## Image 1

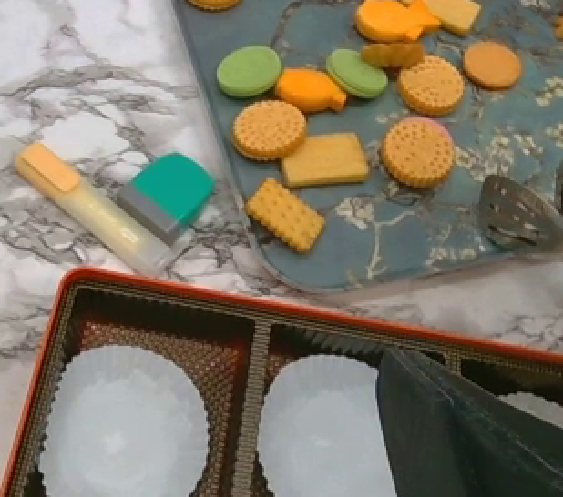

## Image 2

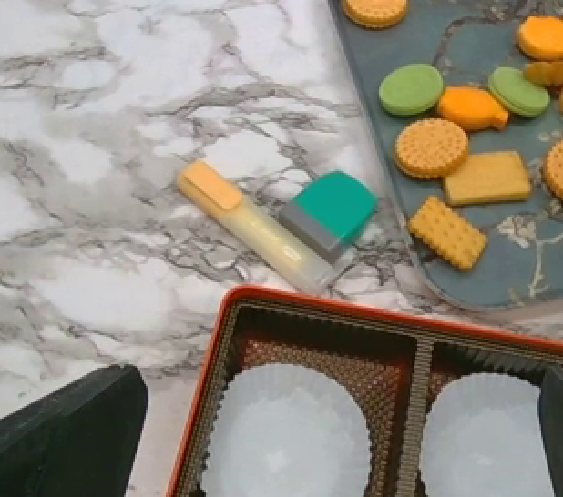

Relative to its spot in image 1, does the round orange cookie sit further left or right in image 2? Right.
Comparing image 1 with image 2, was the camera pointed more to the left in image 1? No.
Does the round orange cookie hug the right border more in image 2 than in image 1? Yes.
